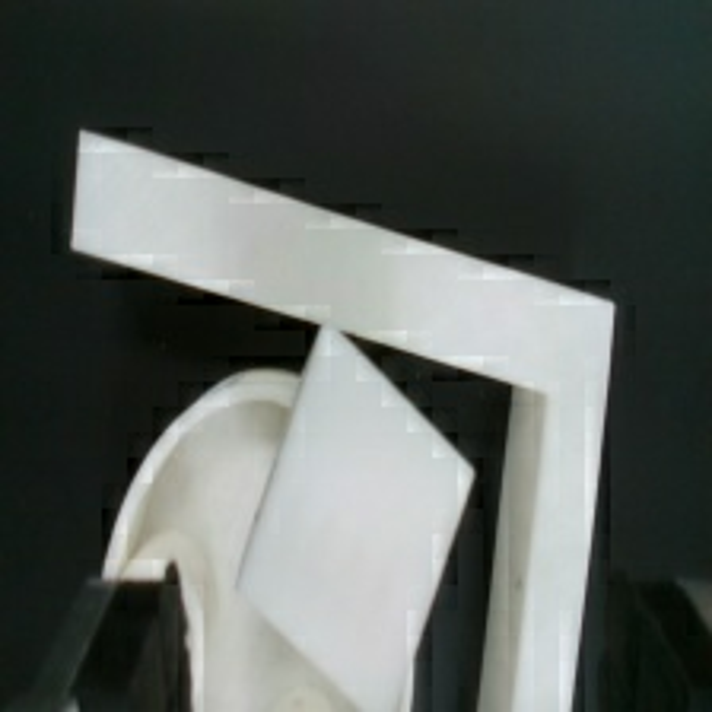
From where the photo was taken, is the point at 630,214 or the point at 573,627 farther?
the point at 630,214

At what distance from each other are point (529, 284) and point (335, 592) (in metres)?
0.095

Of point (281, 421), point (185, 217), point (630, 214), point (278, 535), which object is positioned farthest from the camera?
point (630, 214)

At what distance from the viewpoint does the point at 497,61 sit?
0.189 meters

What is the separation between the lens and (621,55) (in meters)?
0.192

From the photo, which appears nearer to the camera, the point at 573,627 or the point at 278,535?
the point at 278,535

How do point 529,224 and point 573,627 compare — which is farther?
point 529,224

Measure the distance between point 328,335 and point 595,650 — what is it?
0.160 metres

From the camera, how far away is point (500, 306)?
163 millimetres

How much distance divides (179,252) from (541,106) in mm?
134

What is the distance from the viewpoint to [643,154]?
19.5cm

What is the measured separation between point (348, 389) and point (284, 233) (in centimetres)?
6.6

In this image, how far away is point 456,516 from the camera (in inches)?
3.93

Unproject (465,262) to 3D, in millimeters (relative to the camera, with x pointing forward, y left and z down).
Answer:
(161, -34, -16)

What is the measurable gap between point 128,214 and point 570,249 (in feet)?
0.514

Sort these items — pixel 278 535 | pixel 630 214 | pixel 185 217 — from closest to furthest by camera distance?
pixel 278 535 → pixel 185 217 → pixel 630 214

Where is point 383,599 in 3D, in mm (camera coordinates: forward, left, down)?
(101, -4, 28)

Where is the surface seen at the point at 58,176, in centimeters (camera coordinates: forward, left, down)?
(17.9, 10.7, -3.5)

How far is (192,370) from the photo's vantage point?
0.608 feet

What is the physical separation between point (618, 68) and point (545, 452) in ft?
0.300

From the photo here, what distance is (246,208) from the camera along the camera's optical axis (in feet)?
0.506

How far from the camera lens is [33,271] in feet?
0.591

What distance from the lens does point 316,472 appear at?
0.325 feet
